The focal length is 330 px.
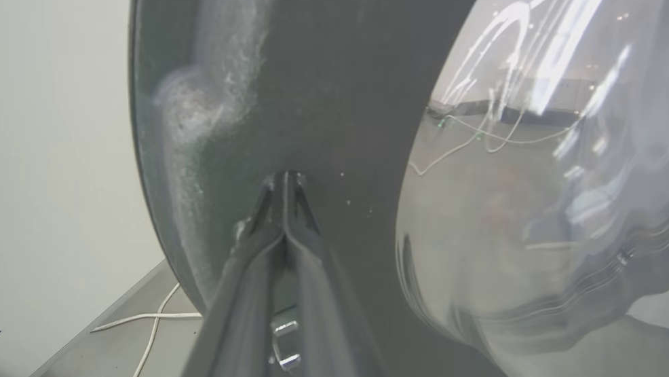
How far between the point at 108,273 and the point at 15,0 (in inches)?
21.82

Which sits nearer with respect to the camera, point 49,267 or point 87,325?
point 49,267

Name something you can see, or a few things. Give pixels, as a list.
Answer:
- door [329, 60]

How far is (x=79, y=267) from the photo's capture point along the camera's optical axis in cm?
63.5

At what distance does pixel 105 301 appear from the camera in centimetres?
71.7

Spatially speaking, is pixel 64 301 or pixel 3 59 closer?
pixel 3 59

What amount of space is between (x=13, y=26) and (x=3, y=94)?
10.2 cm

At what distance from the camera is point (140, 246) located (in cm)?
75.8

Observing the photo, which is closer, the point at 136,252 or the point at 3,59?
the point at 3,59

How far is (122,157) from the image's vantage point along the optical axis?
0.639m

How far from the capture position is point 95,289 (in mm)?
685

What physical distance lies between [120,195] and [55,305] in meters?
0.245

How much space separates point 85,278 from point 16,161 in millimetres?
296

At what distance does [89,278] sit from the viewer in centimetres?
66.6

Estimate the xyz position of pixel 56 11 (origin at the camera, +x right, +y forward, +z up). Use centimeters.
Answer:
(-43.6, 44.7, 27.6)

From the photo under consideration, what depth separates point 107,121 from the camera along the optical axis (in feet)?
1.911

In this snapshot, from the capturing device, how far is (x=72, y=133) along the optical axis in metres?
0.535

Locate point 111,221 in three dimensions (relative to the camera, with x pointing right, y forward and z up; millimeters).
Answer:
(-475, 667, -73)
